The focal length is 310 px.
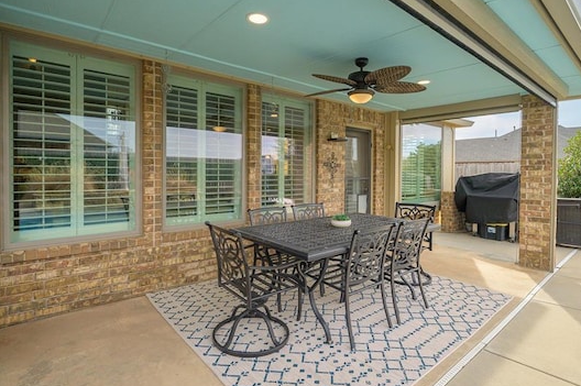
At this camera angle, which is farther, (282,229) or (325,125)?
(325,125)

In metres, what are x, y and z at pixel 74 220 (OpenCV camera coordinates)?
(-2.14, 0.27, 3.05)

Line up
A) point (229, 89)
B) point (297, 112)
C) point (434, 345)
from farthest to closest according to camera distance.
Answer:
point (297, 112) > point (229, 89) > point (434, 345)

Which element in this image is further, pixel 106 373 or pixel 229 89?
pixel 229 89

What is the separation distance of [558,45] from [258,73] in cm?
300

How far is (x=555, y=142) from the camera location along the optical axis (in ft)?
14.2

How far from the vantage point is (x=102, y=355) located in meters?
2.34

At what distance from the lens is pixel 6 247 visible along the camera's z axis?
2.68 metres

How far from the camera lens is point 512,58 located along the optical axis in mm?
2835

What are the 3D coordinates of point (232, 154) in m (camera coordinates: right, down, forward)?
(-0.78, -0.52, 4.16)

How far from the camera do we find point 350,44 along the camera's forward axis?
2871mm

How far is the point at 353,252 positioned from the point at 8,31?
3.50 metres

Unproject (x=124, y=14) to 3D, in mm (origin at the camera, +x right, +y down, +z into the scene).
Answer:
(-1312, -1412, 2370)

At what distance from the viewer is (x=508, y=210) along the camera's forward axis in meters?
5.99

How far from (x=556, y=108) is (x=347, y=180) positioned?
3.11 metres

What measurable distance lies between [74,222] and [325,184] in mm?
3545

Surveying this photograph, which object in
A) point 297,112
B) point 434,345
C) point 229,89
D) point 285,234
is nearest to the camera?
point 434,345

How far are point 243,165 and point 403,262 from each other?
7.60 feet

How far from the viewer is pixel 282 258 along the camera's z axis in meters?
3.57

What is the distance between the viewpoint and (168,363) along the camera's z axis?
89.4 inches

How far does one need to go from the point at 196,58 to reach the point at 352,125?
325cm

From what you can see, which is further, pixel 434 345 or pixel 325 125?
pixel 325 125

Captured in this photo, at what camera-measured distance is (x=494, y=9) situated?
88.8 inches
